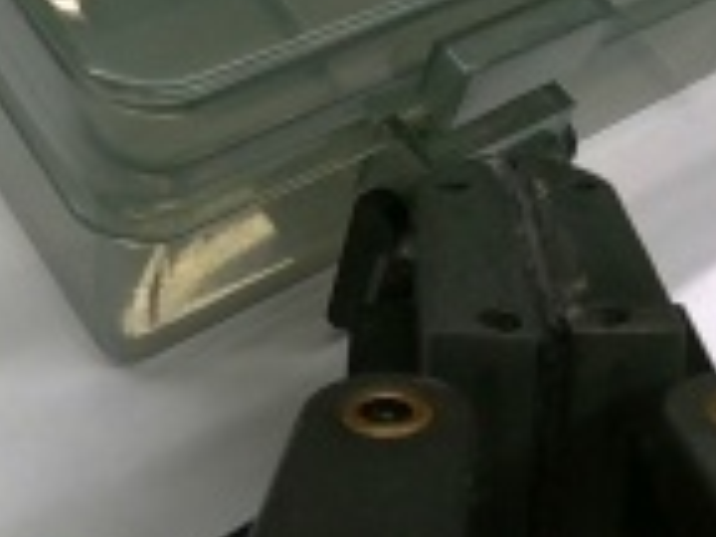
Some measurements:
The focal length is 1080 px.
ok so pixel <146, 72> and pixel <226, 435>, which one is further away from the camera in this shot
Pixel <226, 435> sits farther back.
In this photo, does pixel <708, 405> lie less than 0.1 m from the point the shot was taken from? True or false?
true
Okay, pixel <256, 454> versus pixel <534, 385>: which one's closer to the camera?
pixel <534, 385>
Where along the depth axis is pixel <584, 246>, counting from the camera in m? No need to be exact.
Estimated at 0.09 m.
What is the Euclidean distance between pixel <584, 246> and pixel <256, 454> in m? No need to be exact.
Roughly 0.05 m in a straight line.
